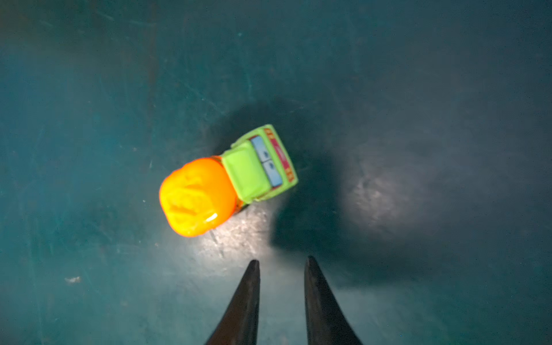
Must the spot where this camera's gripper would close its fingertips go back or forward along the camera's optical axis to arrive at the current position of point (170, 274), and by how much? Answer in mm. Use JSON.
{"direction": "forward", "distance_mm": 32}

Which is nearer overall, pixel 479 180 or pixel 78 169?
pixel 479 180

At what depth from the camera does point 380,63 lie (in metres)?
0.09

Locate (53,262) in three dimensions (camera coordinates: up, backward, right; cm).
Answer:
(-7.1, -14.1, -16.3)

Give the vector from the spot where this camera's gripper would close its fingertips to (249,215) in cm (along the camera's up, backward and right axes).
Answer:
(2.0, -1.5, -1.5)

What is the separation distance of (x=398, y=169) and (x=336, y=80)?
5.0 cm

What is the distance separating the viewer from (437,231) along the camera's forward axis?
0.09 meters

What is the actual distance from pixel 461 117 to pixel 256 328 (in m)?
0.12

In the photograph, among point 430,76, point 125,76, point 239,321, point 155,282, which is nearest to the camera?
point 239,321

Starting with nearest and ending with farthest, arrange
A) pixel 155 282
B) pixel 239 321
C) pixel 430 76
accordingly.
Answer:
pixel 239 321 < pixel 430 76 < pixel 155 282

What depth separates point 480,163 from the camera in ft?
0.28

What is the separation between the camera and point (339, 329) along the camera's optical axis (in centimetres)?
5.9

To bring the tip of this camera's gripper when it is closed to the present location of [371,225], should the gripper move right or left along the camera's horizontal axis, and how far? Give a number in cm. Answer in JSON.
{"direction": "right", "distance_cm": 4.9}

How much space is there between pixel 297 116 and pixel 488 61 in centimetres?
8.1

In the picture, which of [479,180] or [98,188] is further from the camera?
[98,188]

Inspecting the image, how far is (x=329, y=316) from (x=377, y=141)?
0.229 ft

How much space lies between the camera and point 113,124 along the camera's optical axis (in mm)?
113

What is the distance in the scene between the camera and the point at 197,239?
11.8cm

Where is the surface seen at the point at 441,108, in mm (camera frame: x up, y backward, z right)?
(20, -85, 72)

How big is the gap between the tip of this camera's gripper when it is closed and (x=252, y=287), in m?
0.02

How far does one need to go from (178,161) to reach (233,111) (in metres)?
0.04

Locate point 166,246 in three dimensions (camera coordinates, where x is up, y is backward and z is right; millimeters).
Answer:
(-52, -122, -71)

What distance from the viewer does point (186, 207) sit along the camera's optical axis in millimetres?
68

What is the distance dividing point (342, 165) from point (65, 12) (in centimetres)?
16.9

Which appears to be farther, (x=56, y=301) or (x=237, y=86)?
(x=56, y=301)

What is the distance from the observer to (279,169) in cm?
7.6

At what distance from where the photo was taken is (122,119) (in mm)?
112
